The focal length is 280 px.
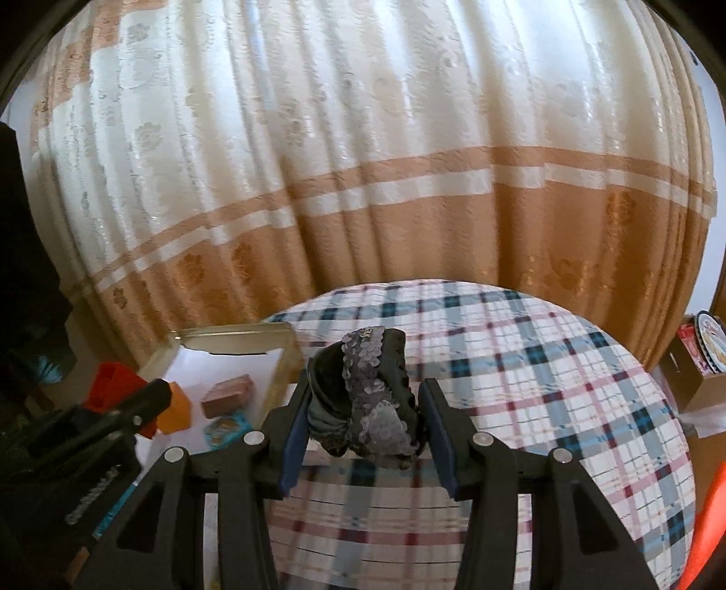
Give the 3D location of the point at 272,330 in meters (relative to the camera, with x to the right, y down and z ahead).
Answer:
(-0.110, 0.021, 0.312)

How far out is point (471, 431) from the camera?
0.258 feet

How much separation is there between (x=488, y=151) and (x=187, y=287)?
0.658 meters

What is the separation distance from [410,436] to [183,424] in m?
0.260

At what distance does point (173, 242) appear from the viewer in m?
0.506

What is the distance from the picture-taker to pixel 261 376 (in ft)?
0.975

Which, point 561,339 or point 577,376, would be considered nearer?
point 577,376

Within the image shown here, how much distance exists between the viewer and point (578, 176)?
34.2 centimetres

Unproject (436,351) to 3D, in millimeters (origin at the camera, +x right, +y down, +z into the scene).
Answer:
(75, 42, 290)

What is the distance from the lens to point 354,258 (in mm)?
464

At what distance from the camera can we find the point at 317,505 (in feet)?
0.569

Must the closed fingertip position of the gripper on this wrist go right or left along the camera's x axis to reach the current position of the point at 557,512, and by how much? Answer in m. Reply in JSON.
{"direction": "right", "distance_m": 0.046}

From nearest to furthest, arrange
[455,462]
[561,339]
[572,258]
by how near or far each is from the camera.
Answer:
[455,462]
[561,339]
[572,258]

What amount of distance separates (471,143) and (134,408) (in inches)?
16.44

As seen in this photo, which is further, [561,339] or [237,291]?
[237,291]

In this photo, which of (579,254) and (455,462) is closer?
(455,462)

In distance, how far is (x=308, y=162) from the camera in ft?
1.267

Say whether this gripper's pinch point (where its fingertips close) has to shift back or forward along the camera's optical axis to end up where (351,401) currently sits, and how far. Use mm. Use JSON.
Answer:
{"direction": "back", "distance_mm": 26}

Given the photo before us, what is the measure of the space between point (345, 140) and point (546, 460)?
0.426 m

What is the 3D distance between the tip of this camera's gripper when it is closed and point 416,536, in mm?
119

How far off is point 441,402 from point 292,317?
0.330 meters

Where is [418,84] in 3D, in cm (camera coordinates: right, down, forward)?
(7.3, -31.9, 28.8)

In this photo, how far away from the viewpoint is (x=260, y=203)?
495 mm

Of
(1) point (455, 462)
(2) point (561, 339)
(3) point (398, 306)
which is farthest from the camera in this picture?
(3) point (398, 306)

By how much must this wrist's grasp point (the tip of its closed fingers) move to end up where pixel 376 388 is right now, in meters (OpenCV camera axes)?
(0.003, -0.007, -0.024)

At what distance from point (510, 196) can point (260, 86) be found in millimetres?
435

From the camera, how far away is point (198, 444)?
0.220 m
